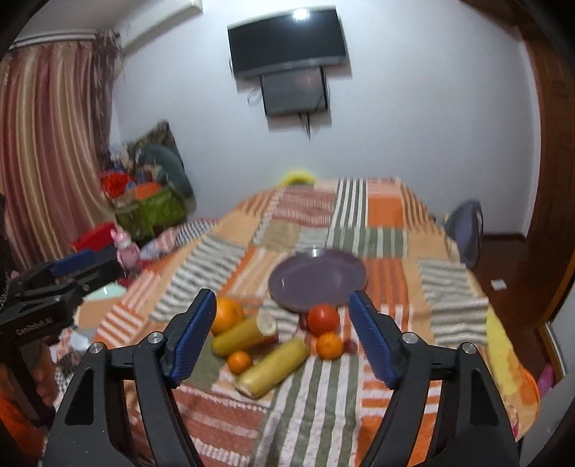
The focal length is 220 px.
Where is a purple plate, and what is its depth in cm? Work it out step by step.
Location: (316, 276)
Endpoints: (268, 288), (365, 269)
Size in the image = √((365 - 268)² + (288 - 269)²) = 99 px
Real size ≈ 18.9 cm
Depth = focal length × real size / size in the image = 220 × 18.9 / 99 = 42.0 cm
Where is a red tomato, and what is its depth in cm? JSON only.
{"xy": [322, 317], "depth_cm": 29.5}
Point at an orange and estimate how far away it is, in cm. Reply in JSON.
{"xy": [330, 344], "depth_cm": 25.9}
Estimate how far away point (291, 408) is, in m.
0.197
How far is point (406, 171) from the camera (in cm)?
124.5
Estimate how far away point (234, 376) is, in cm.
25.3
